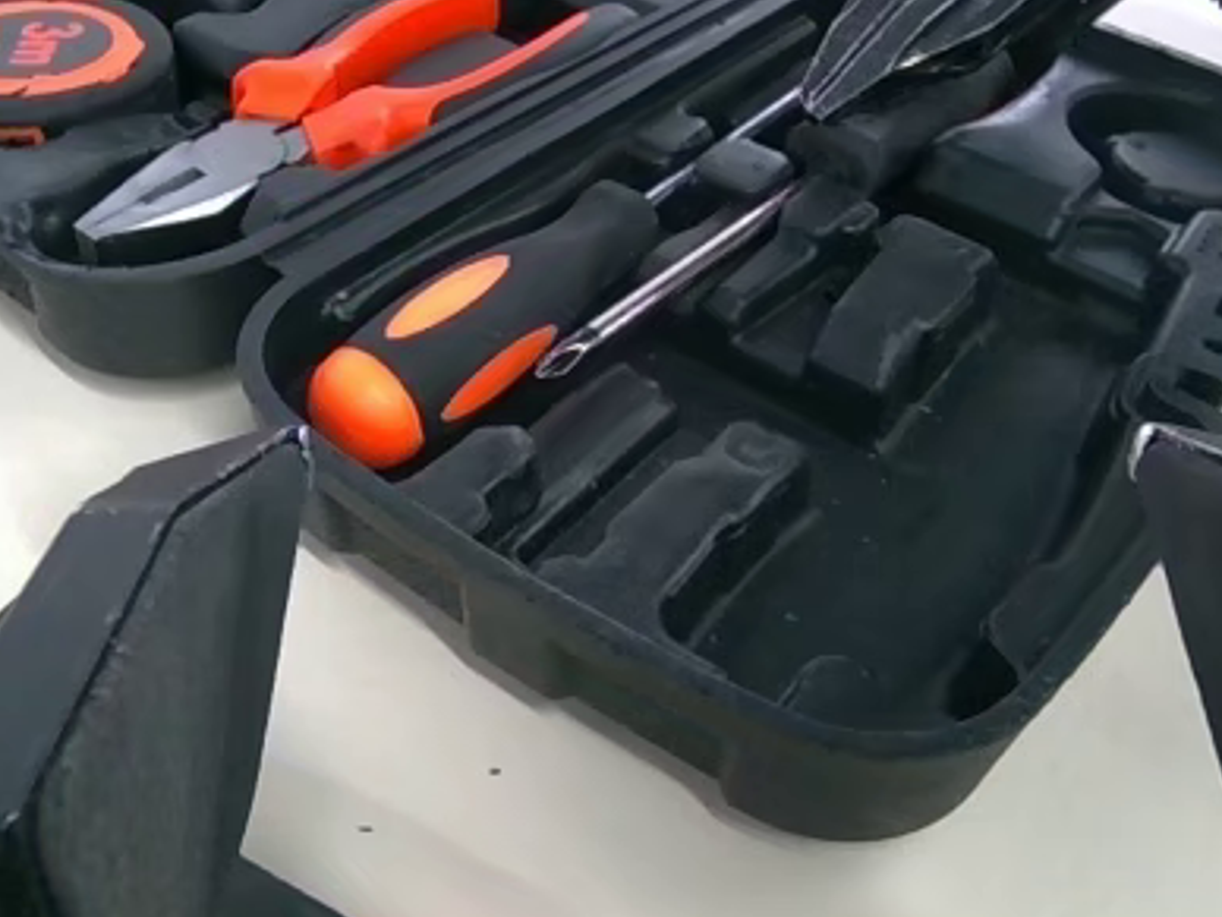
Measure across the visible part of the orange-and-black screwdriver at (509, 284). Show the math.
Physical size ≈ 2.1 cm
Edge pixels: (482, 250), (553, 339)
Size in the image = √((553 − 482)² + (339 − 250)²) = 114 px
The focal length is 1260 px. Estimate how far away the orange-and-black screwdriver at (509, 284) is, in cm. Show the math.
Distance from the camera = focal length × physical size / size in the image = 1260 × 2.1 / 114 = 23.2 cm
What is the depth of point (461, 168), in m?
0.246
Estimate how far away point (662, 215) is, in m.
0.253
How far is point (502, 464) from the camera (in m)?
0.191
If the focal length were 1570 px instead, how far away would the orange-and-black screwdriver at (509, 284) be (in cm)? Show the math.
Distance from the camera = focal length × physical size / size in the image = 1570 × 2.1 / 114 = 28.9 cm
